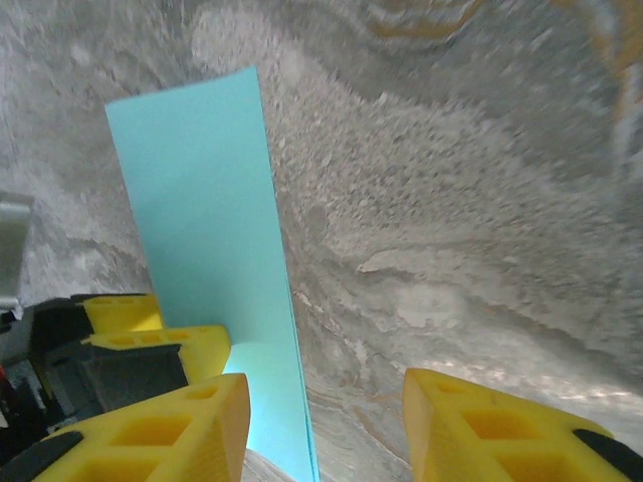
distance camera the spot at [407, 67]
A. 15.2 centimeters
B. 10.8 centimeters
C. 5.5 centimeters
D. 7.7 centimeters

B.

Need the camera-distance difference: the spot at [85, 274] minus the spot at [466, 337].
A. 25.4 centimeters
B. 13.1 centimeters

A.

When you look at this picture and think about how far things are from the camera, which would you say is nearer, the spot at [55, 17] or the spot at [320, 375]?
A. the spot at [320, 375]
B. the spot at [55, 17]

A.

